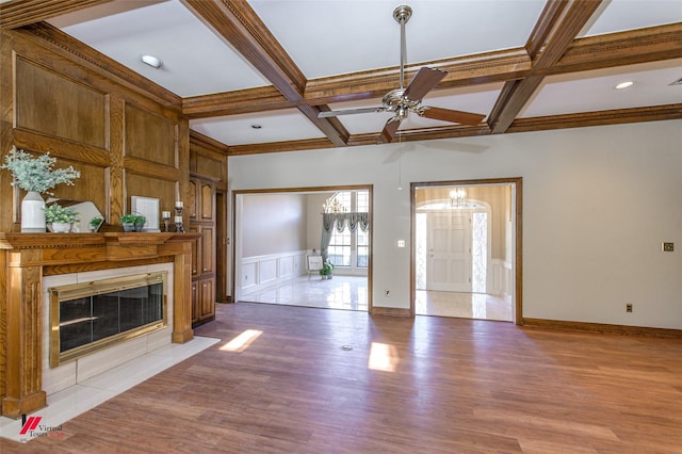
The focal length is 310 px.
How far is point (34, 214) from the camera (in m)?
2.395
